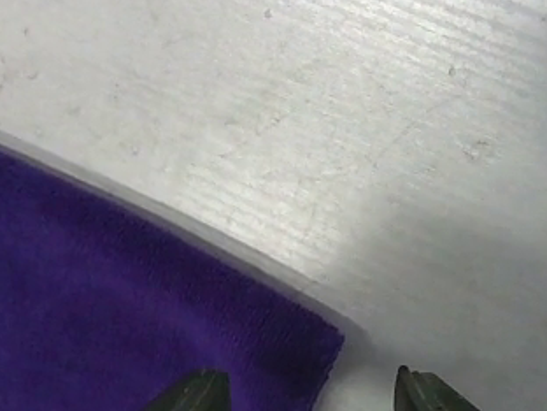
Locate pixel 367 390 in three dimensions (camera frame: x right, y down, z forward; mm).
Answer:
(23, 46, 166)

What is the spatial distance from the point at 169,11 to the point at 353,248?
7.0 cm

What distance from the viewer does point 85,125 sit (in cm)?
18.4

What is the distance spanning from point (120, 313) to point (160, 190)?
3.5 centimetres

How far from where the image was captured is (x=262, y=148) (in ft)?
0.542

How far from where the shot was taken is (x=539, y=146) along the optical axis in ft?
0.461

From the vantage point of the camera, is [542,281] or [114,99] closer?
[542,281]

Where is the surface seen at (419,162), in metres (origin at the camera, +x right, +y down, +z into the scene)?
(0.032, -0.009, 0.151)

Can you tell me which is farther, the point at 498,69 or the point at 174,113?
the point at 174,113

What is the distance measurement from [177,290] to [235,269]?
0.016m

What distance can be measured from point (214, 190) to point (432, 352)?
0.065 metres

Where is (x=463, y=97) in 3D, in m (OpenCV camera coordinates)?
(0.040, -0.022, 0.145)

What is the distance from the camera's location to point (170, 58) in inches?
6.69

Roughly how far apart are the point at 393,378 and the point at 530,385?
1.26 inches

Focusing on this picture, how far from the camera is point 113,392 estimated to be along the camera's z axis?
19.0 cm

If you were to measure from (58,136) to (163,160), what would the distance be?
32 millimetres

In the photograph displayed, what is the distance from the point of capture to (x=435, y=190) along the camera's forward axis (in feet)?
0.494

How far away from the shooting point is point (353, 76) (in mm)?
153

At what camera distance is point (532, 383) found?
150mm

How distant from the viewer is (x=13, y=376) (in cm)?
20.4
